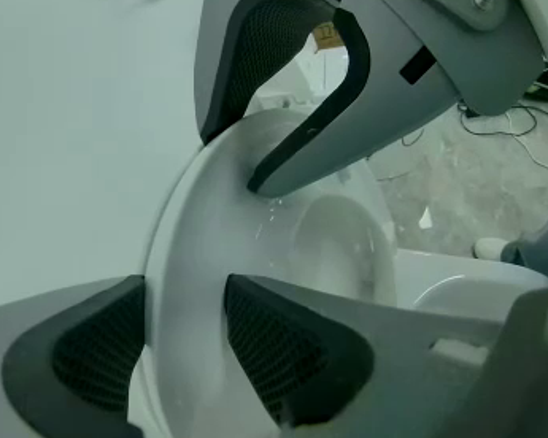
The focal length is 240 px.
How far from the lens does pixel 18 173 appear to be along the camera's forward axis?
191 millimetres

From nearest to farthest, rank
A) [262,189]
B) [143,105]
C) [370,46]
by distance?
[370,46], [262,189], [143,105]

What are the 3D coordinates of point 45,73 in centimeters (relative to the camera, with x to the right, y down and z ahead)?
(-31.8, -19.6, 19.4)

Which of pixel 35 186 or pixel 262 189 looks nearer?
pixel 262 189

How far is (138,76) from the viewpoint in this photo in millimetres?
368

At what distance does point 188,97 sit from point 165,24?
0.669ft

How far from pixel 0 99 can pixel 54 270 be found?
0.844 ft

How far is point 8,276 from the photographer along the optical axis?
19.4 centimetres

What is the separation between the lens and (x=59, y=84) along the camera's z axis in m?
0.22

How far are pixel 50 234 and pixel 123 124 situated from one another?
9.08 inches

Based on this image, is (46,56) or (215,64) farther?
(46,56)

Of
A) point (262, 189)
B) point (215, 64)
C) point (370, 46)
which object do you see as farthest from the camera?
point (262, 189)

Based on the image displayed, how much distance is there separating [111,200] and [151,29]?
410 millimetres

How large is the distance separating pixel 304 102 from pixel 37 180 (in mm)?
812

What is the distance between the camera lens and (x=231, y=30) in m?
0.07

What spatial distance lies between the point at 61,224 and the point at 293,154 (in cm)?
35.0

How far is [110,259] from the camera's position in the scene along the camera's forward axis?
1.148 feet

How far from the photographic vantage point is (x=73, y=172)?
10.61 inches

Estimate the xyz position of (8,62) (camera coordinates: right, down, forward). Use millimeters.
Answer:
(-337, -190, 139)

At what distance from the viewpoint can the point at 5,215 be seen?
183mm

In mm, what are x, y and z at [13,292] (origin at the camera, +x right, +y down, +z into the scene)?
(-319, 127, 201)

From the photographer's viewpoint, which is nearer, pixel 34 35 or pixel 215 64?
pixel 215 64

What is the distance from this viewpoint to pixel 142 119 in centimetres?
38.8
